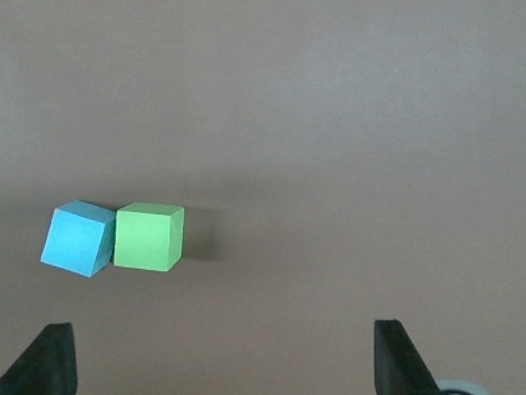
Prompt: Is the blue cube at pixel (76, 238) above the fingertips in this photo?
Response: Yes.

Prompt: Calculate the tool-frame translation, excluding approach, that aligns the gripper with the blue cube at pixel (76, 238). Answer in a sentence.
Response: The alignment correction needed for the blue cube at pixel (76, 238) in the gripper's own frame is 0.180 m left and 0.086 m down.

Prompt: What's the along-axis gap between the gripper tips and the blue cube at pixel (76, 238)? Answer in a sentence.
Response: In the gripper's forward direction, the gap from the tips to the blue cube at pixel (76, 238) measures 0.372 m.

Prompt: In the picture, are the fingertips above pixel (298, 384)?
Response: Yes.

